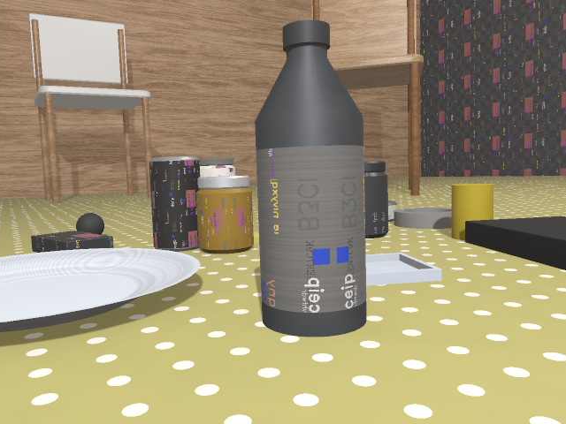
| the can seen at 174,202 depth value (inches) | 23.1 |
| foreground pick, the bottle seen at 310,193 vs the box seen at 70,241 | bottle |
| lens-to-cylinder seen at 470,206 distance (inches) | 23.9 |
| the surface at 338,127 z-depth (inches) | 10.7 |
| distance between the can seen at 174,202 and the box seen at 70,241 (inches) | 5.3 |
